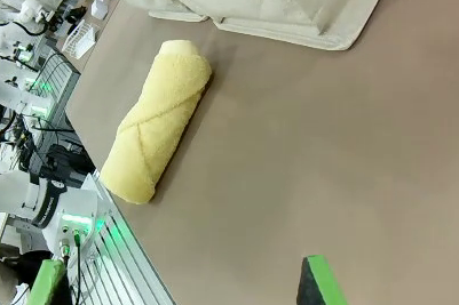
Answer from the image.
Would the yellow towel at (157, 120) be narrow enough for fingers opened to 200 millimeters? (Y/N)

Y

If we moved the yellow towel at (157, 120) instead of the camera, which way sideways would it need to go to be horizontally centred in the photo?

right

